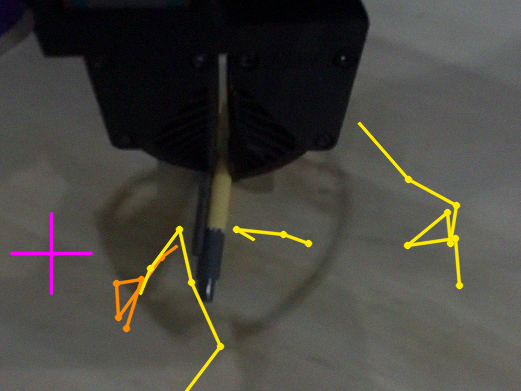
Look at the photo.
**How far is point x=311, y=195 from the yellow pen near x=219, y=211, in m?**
Roughly 0.051 m

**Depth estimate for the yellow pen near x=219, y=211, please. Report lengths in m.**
Roughly 0.191 m

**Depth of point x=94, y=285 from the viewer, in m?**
Roughly 0.185 m

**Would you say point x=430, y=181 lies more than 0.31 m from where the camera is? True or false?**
False

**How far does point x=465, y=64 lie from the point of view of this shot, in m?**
Roughly 0.248 m

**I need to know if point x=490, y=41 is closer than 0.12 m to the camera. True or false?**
False

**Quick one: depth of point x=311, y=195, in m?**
Roughly 0.211 m

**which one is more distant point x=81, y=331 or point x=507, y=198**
Point x=507, y=198

